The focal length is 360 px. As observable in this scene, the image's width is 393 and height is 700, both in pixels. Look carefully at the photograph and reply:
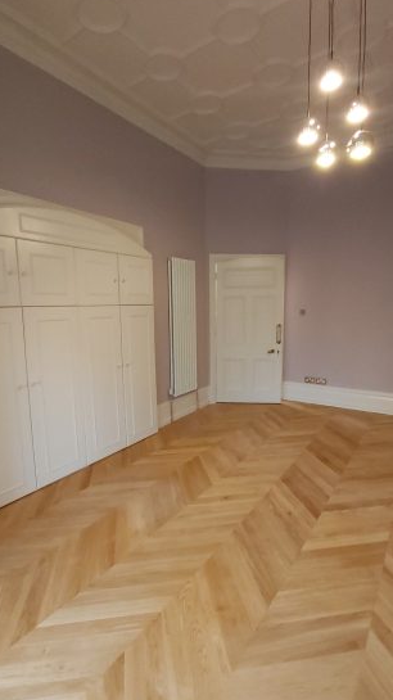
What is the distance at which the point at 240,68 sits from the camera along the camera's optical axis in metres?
3.27

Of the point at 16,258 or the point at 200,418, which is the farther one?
the point at 200,418

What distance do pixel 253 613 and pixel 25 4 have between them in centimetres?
397

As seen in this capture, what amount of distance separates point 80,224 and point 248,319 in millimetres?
2847

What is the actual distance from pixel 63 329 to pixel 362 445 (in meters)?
3.13

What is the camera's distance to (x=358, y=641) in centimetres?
156

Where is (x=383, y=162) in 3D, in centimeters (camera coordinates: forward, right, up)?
(458, 227, 228)

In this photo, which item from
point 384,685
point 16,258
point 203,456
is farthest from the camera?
point 203,456

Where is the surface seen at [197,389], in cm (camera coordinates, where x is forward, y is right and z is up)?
(502, 0, -56)

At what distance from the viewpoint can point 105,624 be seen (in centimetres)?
161

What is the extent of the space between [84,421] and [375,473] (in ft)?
8.50

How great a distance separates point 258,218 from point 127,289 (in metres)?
2.48

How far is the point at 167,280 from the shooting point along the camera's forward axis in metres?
4.35

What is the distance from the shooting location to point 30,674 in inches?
54.3

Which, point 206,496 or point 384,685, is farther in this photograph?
point 206,496

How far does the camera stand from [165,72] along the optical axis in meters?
3.25

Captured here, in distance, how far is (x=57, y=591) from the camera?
1812mm

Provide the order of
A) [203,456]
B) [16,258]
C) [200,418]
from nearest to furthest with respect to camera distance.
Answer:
[16,258], [203,456], [200,418]

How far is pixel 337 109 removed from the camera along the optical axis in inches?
158

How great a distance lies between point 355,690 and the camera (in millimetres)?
1359

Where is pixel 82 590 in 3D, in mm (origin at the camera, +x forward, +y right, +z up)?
(1821, -600, -1266)

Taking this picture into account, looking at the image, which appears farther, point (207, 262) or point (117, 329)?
point (207, 262)

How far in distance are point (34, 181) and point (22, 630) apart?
2.94 m
